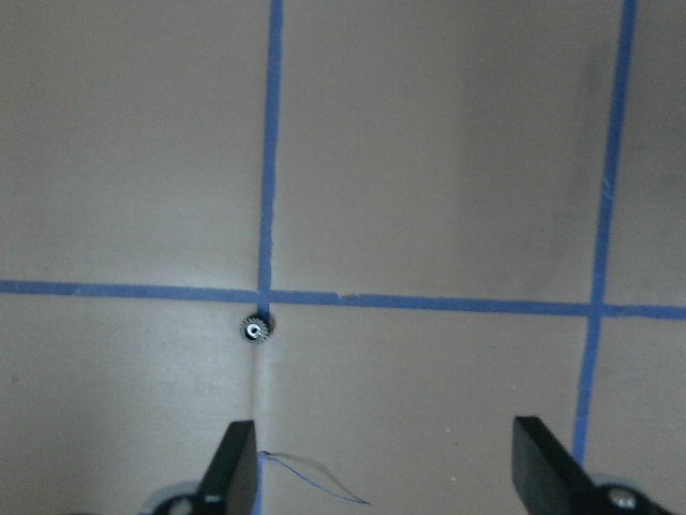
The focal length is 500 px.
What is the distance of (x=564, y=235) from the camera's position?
36.2 centimetres

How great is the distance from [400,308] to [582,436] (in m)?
0.172

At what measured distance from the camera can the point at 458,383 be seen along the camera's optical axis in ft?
1.235

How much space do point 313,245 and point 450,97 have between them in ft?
0.470

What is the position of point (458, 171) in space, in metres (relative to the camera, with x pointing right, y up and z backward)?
(0.081, 0.062, -0.358)

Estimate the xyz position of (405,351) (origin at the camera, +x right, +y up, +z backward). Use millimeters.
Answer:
(45, -70, -374)

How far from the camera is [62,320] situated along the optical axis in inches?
14.78

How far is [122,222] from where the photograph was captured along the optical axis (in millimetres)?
366

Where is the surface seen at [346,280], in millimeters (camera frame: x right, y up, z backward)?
(1, -17, -368)

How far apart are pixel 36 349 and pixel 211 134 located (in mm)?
212

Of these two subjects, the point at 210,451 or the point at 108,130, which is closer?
the point at 108,130

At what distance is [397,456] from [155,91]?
1.062ft

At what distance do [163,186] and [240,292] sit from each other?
0.312ft

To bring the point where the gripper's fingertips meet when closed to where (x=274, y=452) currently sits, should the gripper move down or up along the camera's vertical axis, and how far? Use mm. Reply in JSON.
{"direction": "down", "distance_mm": 93}

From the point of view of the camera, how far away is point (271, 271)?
0.368 meters

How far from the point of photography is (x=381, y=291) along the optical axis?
36.9 cm

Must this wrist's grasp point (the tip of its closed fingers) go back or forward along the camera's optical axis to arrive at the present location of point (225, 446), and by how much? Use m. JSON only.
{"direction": "back", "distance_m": 0.027}

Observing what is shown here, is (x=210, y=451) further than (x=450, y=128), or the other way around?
(x=210, y=451)

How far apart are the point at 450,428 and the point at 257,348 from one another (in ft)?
0.522

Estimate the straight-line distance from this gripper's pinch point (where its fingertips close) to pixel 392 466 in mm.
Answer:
249

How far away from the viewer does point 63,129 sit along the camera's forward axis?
14.11 inches

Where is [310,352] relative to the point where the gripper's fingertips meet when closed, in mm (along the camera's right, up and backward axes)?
(-38, -14, -215)

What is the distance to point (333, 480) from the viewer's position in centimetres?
38.8

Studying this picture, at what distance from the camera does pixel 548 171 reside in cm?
35.7

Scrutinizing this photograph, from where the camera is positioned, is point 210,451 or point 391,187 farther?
point 210,451
